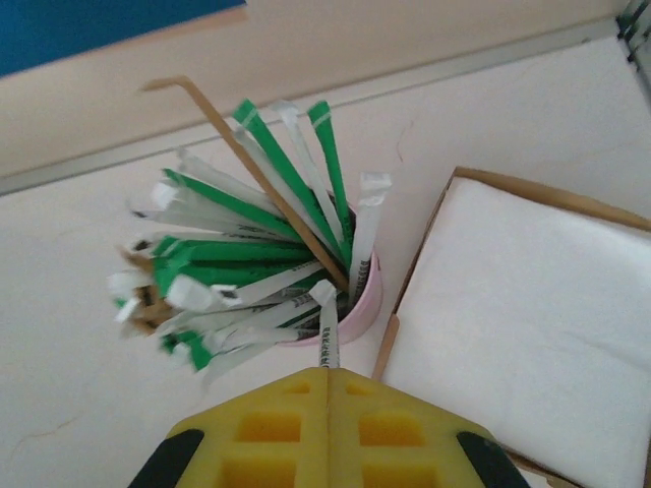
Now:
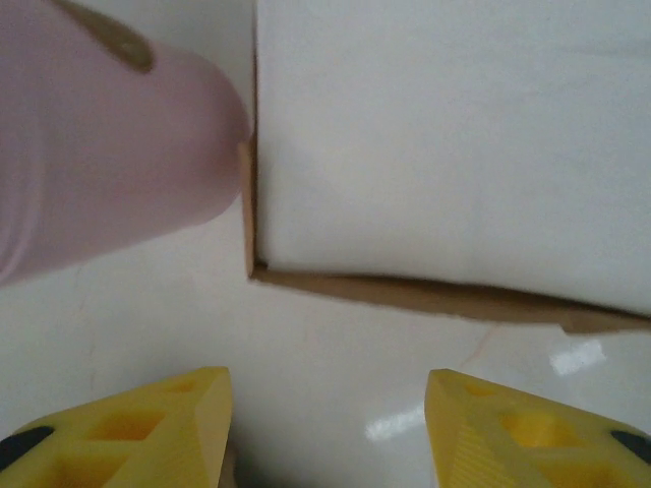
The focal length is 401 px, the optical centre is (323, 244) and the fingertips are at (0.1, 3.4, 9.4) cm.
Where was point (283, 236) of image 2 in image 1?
[395, 373]
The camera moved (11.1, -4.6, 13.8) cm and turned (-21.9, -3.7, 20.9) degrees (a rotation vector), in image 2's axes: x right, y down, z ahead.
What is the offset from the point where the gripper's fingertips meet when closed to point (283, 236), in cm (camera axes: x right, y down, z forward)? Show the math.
Match in image 1: (395, 373)
Lens distortion: small
Corrected for the turn = (395, 373) rotated by (21.9, 3.7, -20.9) degrees = (432, 182)
Shift in x = 432 - 283 = 149 px
Pixels from centre = 432 - 323 = 109 px
Depth = (focal length * move right - pixels from centre * move ahead) / shift = (401 * 11.1 - 109 * 13.8) / 149 = (4451.1 - 1504.2) / 149 = 2946.9 / 149 = 19.8 cm
Right of the camera = (x - centre x) * depth / focal length = (283 - 323) * 19.8 / 401 = -2.0 cm
Down from the camera = (y - centre y) * depth / focal length = (236 - 244) * 19.8 / 401 = -0.4 cm
Offset = (right, down, depth) - fingertips = (-2.0, -0.4, 19.8) - (0.1, 3.4, 9.4) = (-2.1, -3.8, 10.4) cm
Would closing now pinch that exact spot? no
